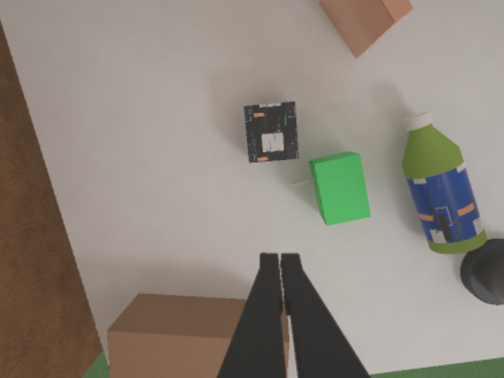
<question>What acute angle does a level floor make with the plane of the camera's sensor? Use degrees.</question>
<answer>10</answer>
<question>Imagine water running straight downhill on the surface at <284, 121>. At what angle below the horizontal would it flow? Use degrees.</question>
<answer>0</answer>
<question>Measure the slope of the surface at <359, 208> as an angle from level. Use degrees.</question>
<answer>0</answer>
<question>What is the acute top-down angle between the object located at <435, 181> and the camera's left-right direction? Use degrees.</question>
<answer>67</answer>
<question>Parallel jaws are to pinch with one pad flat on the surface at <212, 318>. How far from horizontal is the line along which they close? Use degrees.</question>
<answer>0</answer>
